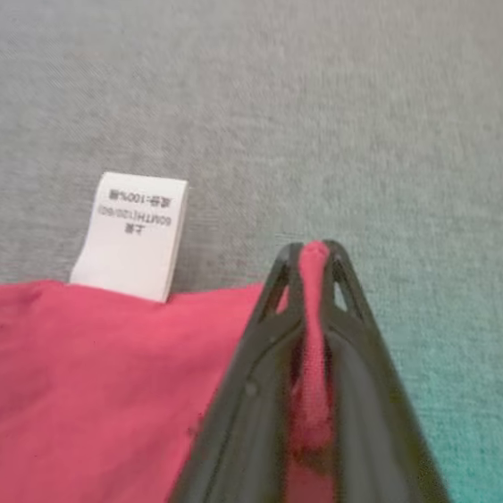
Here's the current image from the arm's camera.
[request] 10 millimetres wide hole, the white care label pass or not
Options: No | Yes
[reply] No
